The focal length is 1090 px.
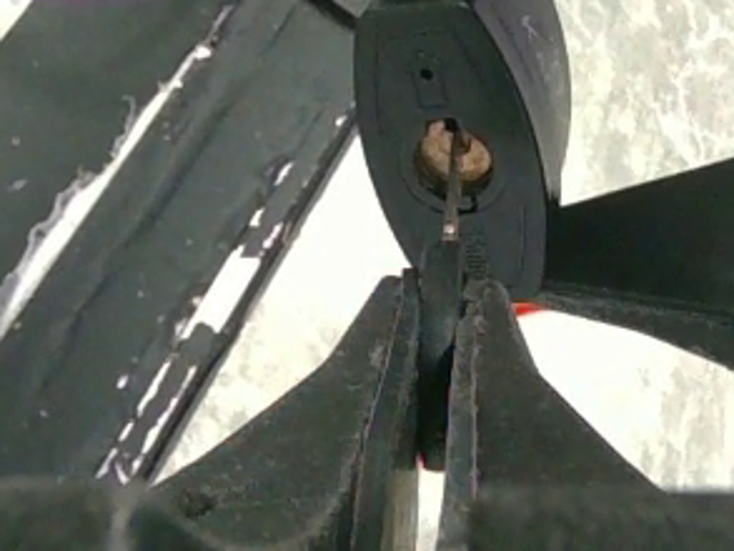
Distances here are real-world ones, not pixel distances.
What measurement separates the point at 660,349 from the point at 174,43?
0.779 feet

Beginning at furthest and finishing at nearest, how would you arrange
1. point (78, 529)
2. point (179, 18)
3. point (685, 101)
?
1. point (685, 101)
2. point (179, 18)
3. point (78, 529)

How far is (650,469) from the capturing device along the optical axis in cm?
45.3

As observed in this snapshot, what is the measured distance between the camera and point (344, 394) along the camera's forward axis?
0.103 meters

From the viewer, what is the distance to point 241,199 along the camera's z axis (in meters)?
0.409

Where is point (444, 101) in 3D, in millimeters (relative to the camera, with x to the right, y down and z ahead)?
(13, -28, 170)

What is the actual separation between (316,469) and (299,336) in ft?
1.067

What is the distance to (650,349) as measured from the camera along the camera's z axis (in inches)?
18.22

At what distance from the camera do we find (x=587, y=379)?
17.73 inches

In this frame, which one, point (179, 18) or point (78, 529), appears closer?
point (78, 529)

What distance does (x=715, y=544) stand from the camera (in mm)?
32

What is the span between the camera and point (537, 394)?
10.2 centimetres

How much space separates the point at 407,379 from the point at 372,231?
0.317 m

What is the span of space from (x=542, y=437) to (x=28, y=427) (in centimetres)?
30.9

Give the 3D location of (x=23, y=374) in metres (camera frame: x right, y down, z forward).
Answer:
(-0.111, 0.031, 0.374)

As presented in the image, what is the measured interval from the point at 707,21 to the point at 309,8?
0.202 metres

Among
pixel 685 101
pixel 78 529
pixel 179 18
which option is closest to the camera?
pixel 78 529

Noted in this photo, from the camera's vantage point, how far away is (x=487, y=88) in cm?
16.7

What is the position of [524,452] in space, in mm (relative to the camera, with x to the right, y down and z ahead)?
(13, 14, 88)

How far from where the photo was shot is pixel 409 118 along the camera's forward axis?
0.174m
